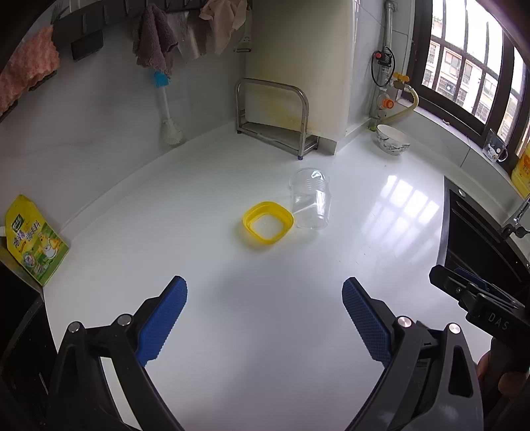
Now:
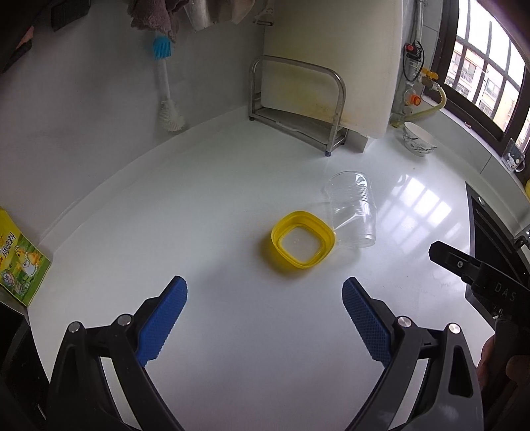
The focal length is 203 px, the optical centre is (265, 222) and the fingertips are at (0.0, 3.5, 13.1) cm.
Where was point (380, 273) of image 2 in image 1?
[336, 249]
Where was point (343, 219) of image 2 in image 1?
[303, 206]
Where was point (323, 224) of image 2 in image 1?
[285, 210]
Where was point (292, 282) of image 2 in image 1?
[259, 254]
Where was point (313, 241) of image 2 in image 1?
[277, 223]
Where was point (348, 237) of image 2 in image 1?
[306, 220]
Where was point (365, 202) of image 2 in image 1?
[321, 191]
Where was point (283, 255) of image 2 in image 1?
[253, 234]
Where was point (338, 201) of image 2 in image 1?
[298, 193]
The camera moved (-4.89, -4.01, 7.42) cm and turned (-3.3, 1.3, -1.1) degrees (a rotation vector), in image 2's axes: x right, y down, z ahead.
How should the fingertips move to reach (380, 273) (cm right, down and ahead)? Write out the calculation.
Same point in image 1: (336, 249)
Lens distortion: too large to triangulate
Estimated depth ≈ 23.4 cm
Right of the camera ≈ 15.4 cm
Down from the camera ≈ 6.7 cm
Offset = (right, down, depth) − fingertips = (15.4, 6.7, 23.4) − (0.0, 3.5, 13.1) = (15.4, 3.2, 10.3) cm
Is that point where the fingertips would close? no
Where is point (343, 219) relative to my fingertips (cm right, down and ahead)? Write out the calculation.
Same point in image 1: (303, 206)
Lens distortion: too large to triangulate
Estimated depth ≈ 26.1 cm
Right of the camera ≈ 10.6 cm
Down from the camera ≈ -0.4 cm
Offset = (right, down, depth) − fingertips = (10.6, -0.4, 26.1) − (0.0, 3.5, 13.1) = (10.6, -3.9, 13.0) cm
Is that point where the fingertips would close? no
